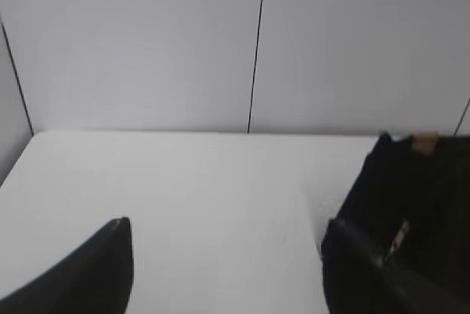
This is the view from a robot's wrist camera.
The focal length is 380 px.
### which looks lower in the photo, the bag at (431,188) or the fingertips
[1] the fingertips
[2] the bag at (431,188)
1

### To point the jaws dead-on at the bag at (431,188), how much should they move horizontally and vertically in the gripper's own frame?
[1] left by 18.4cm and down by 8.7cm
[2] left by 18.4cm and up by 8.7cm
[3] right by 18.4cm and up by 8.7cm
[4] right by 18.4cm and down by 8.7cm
4

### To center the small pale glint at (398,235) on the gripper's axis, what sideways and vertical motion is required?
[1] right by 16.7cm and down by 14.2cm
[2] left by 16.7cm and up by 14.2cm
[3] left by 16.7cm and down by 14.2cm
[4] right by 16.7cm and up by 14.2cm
1

